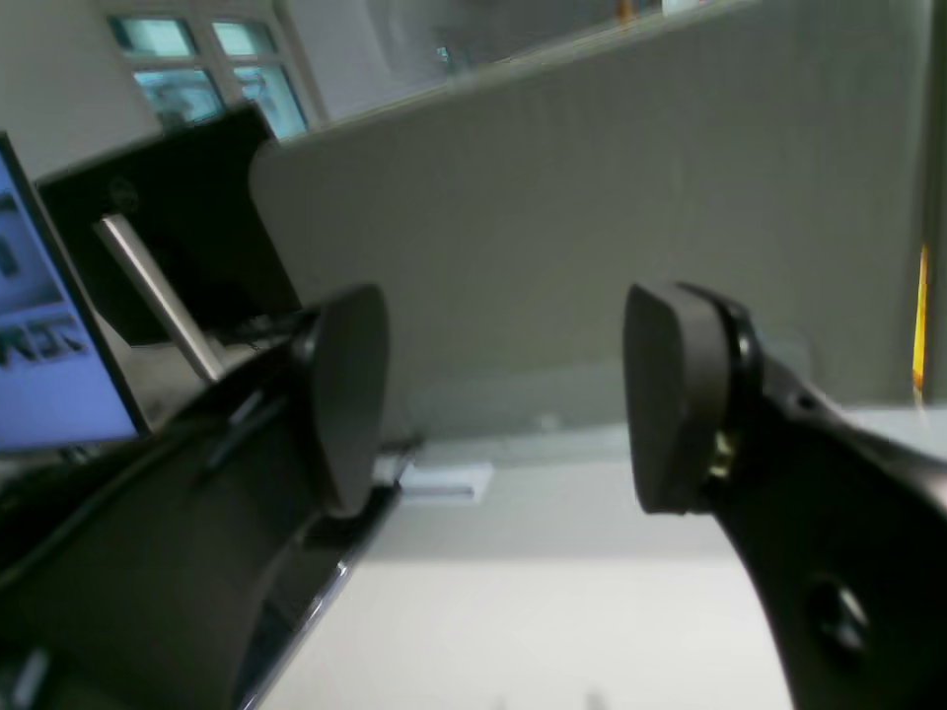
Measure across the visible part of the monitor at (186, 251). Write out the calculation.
Real size ≈ 42.5 cm
Edges: (147, 141), (215, 334)
Size in pixels = √((215 − 147)² + (334 − 141)²) = 205 px
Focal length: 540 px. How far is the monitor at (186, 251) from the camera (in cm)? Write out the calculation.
Distance = focal length × real size ÷ size in pixels = 540 × 42.5 ÷ 205 = 112.0 cm
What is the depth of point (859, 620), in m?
0.061
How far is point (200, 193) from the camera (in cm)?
108.8
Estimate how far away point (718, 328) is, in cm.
8.1
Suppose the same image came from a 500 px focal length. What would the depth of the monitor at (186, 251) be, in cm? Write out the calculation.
Distance = focal length × real size ÷ size in pixels = 500 × 42.5 ÷ 205 = 103.7 cm
